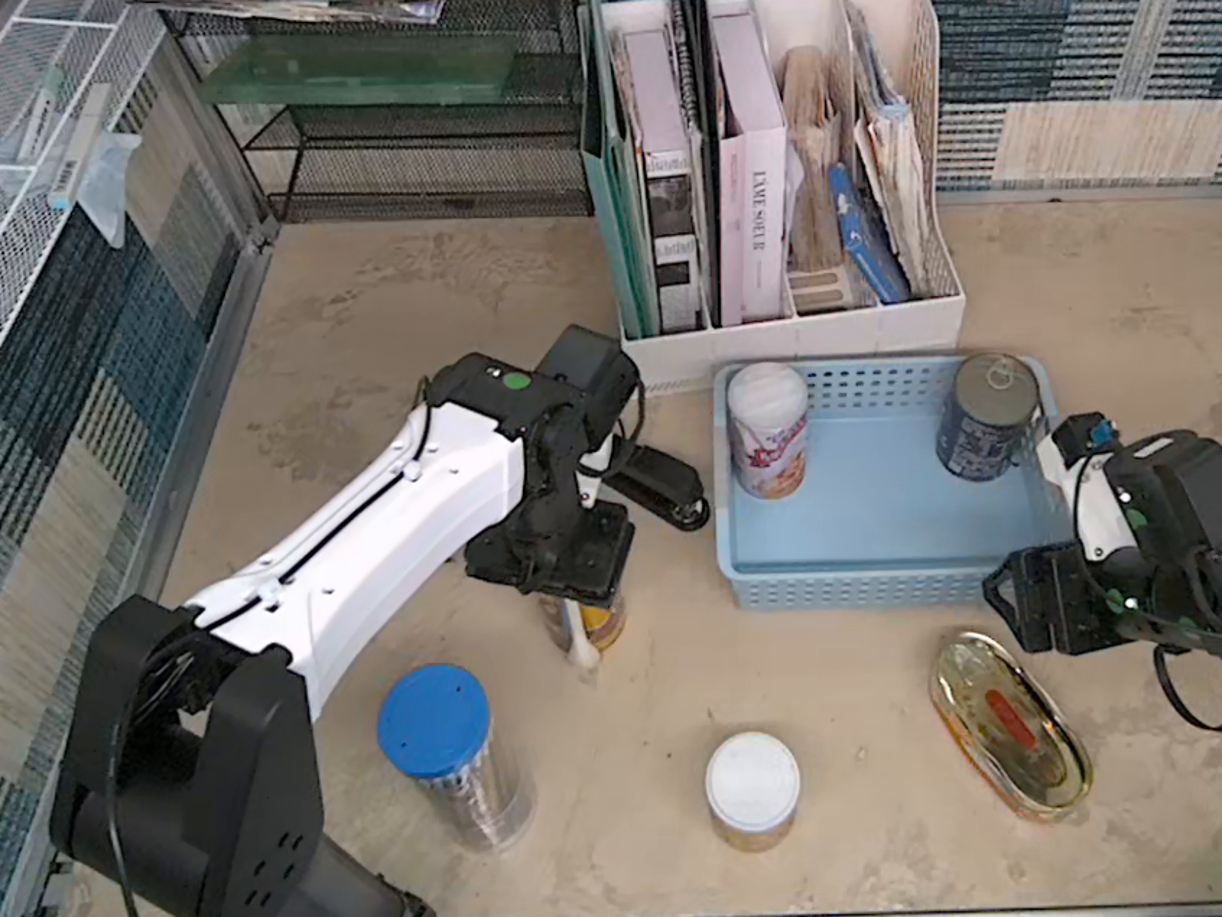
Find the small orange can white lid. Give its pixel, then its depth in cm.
(751, 780), 77.8 cm
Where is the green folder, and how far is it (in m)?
(607, 168), 0.843 m
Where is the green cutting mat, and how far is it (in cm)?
(429, 71), 103.1 cm
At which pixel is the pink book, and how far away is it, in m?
(753, 270), 1.047 m
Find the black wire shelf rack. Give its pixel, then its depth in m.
(445, 84), 0.957 m
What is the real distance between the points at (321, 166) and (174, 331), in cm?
23.2
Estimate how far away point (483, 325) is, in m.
1.14
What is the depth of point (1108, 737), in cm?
86.6
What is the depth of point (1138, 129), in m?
1.22
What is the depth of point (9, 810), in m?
0.85
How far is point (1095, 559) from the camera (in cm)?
70.6
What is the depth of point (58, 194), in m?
0.76
